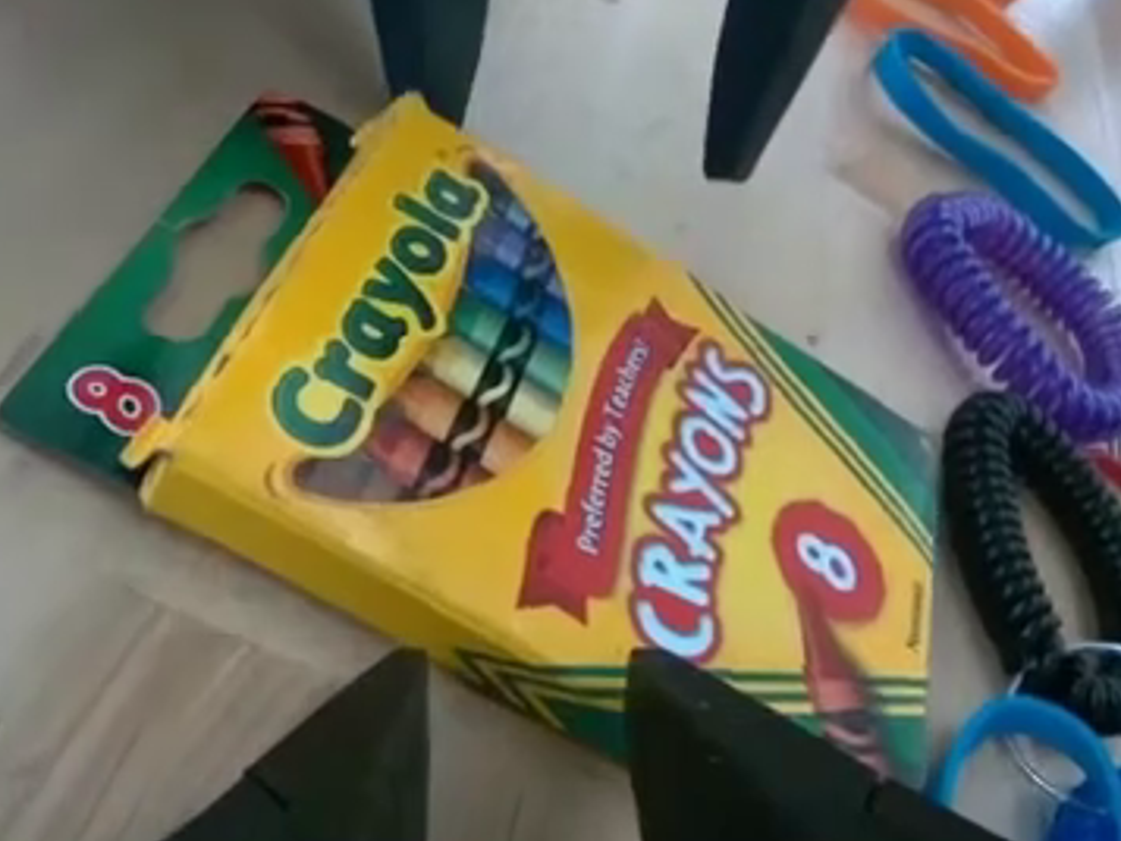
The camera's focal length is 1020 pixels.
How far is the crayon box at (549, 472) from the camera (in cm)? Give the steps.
Physical size ≈ 9.5 cm
Edges: (258, 289), (925, 709)
Size in the image = √((925 − 258)² + (709 − 289)²) = 788 px
Distance = focal length × physical size ÷ size in the image = 1020 × 9.5 ÷ 788 = 12.3 cm
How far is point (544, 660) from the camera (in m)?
0.107
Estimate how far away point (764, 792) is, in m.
0.073
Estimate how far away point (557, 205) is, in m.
0.137
